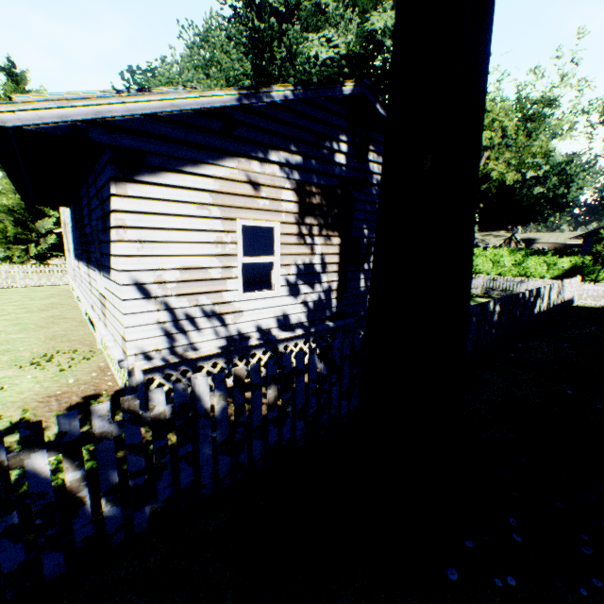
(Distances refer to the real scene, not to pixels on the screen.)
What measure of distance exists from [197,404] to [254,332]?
319 centimetres

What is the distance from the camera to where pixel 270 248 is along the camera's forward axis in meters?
18.3

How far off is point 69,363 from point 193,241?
561 cm

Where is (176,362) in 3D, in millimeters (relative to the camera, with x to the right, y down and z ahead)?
(-2357, 1147, 5691)

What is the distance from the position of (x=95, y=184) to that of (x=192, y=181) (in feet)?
6.97

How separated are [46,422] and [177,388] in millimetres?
3992

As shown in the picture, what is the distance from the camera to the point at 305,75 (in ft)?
70.0

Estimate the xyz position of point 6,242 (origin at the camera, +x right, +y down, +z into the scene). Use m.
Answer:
(-31.90, -6.46, 32.56)

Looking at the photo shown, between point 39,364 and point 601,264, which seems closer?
point 39,364

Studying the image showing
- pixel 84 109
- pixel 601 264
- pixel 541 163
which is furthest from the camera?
pixel 541 163

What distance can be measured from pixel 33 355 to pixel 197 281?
22.0ft

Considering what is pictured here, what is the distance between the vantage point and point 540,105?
31141 mm

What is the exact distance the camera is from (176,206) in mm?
5195

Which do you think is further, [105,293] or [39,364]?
[39,364]

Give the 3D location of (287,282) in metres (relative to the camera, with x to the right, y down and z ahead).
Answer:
(-0.34, -0.45, 6.95)

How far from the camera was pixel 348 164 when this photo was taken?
7.65 meters

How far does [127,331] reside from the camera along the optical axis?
5000 millimetres

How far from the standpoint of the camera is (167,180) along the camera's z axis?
5.05 metres

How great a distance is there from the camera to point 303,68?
20.2 metres

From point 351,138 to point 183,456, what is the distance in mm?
7638

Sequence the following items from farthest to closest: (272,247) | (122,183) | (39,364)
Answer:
(272,247) → (39,364) → (122,183)

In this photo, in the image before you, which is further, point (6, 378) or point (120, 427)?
point (6, 378)

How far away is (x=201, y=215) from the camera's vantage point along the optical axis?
5492 mm
